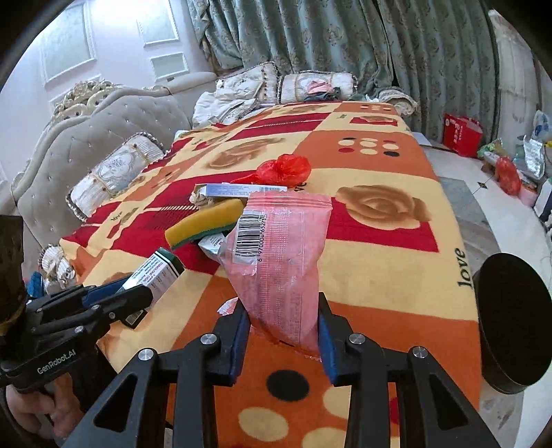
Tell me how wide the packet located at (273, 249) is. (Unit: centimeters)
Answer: Probably around 4.5 centimeters.
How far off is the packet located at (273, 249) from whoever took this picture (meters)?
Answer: It's about 0.098 meters away.
